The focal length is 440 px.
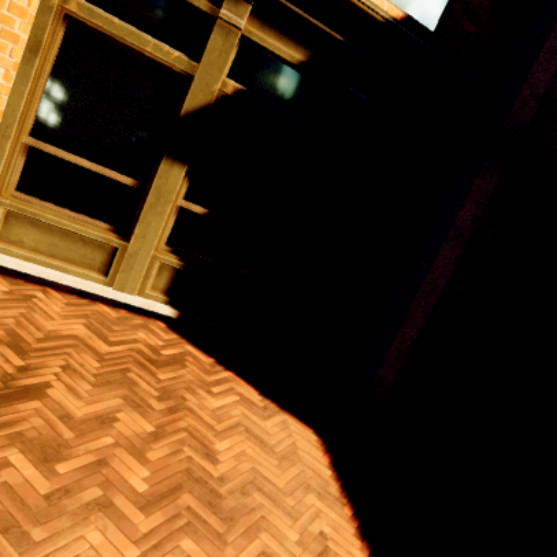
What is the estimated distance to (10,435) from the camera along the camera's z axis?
290cm

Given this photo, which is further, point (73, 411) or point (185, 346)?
point (185, 346)

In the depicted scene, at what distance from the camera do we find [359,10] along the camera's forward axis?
4324mm

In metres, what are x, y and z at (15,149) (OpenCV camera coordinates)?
(-2.46, -1.24, 4.57)

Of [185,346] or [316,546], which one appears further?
[185,346]

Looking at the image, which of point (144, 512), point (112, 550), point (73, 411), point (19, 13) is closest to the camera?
point (112, 550)

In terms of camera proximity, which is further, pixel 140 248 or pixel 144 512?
pixel 140 248

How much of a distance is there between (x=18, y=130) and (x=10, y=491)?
338 centimetres

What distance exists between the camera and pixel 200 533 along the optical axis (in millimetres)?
2704

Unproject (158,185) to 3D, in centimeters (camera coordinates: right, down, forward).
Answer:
(-121, -98, 479)

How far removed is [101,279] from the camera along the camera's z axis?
5.04 m

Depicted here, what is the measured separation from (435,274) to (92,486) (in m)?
3.87

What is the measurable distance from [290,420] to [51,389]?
6.71ft

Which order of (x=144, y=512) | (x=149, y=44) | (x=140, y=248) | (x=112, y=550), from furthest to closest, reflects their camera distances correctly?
(x=140, y=248)
(x=149, y=44)
(x=144, y=512)
(x=112, y=550)

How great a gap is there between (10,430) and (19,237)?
2.50 meters

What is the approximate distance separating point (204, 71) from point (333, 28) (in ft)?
4.60

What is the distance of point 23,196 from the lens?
15.8 feet

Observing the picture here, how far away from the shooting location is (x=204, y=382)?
437 centimetres

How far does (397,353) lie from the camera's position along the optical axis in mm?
5181

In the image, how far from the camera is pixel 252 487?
10.6 feet

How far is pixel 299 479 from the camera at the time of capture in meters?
3.50

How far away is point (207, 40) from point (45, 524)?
426 centimetres

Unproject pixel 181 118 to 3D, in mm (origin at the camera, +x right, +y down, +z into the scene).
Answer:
(-947, -1641, 4631)
